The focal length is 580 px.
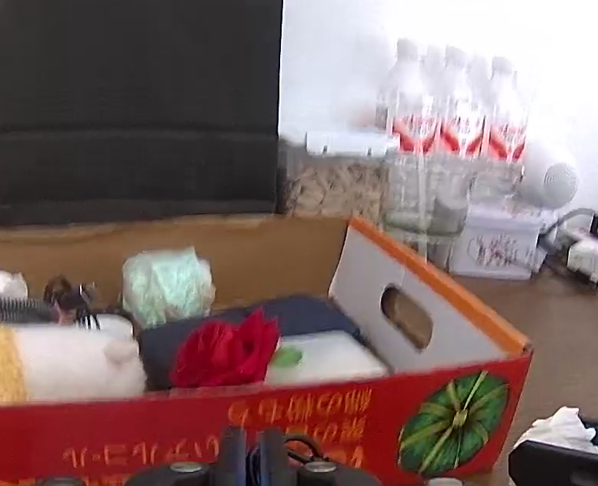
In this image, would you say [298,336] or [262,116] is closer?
[298,336]

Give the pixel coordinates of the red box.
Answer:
[135, 454]

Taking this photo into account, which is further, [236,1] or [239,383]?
[236,1]

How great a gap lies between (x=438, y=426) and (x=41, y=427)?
168mm

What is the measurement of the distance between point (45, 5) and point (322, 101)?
31.1 centimetres

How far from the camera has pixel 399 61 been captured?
0.596 metres

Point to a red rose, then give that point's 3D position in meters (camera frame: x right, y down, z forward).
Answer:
(228, 349), at (-0.033, 0.049, 0.261)

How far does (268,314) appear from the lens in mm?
360

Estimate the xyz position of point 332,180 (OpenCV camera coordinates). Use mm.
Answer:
(31, -58, 536)

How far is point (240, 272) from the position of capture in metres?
0.438

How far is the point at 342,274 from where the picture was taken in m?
0.456

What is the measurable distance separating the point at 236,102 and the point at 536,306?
0.327 metres

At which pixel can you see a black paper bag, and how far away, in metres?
(139, 68), 0.469 metres

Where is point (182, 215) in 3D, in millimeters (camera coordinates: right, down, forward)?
(-104, -26, 509)

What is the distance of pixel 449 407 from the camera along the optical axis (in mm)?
243

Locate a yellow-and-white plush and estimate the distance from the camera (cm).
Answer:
[20,364], 24.8 cm

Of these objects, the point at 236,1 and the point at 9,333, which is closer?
the point at 9,333

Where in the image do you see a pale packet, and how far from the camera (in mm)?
(320, 356), 289 mm

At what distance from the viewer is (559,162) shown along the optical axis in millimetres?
638

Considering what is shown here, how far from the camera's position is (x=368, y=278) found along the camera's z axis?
41.7 cm

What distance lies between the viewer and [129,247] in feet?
1.327

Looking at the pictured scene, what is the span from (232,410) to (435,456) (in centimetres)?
10.8
